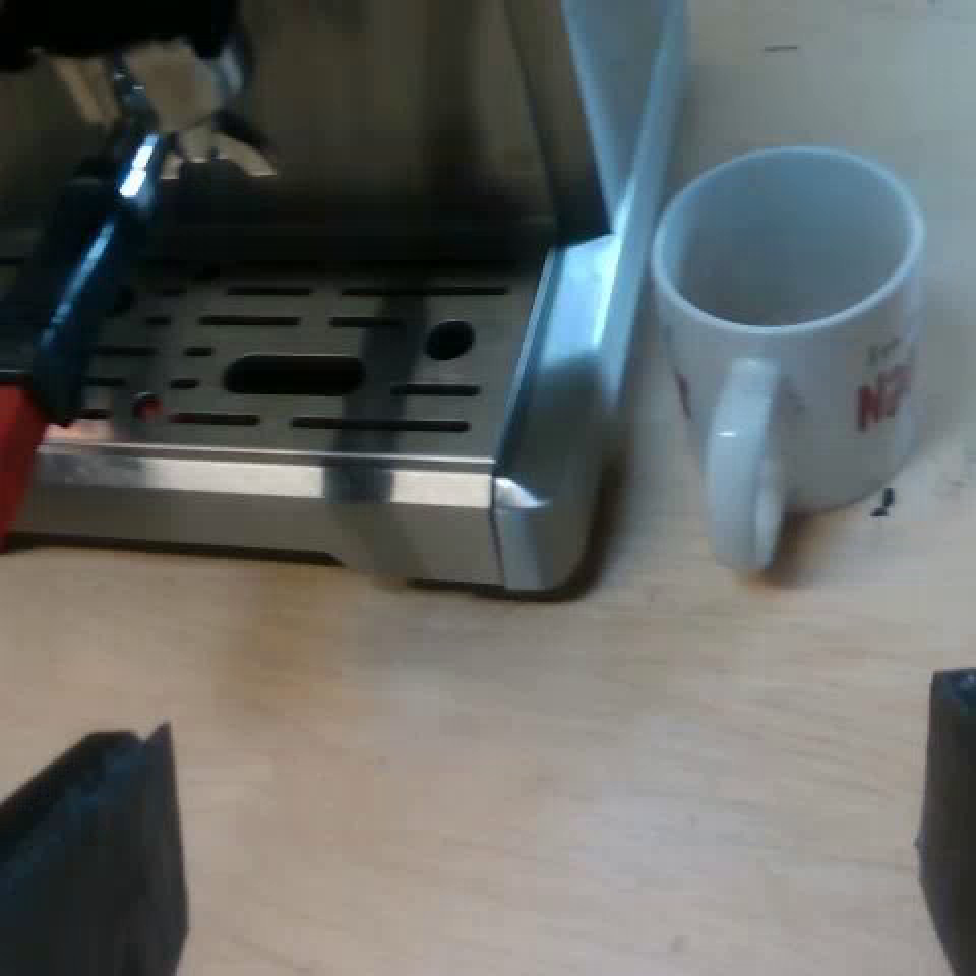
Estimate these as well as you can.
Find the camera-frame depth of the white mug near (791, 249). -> Close to 42.6 centimeters.
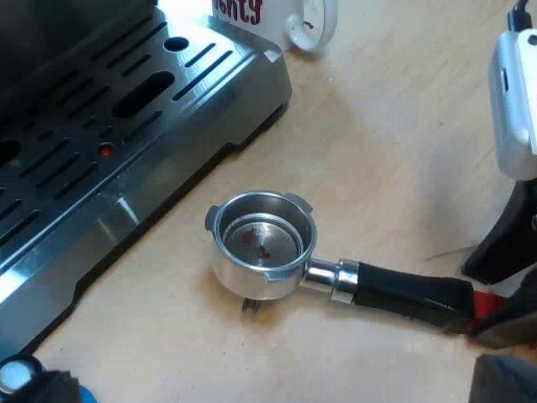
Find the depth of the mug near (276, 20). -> Close to 52.9 centimeters.
